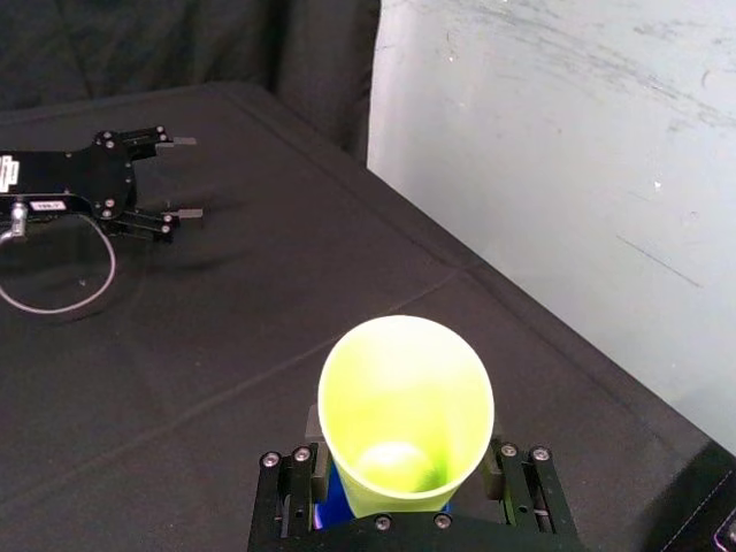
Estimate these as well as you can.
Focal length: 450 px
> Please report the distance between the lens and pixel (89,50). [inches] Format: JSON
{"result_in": 25.6}
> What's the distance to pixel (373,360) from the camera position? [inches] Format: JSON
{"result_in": 6.8}
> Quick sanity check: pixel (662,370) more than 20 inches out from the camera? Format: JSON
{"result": true}
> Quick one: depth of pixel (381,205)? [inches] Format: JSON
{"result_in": 21.8}
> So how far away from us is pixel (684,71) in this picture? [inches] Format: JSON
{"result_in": 19.7}
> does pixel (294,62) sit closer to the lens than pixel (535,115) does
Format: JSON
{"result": false}
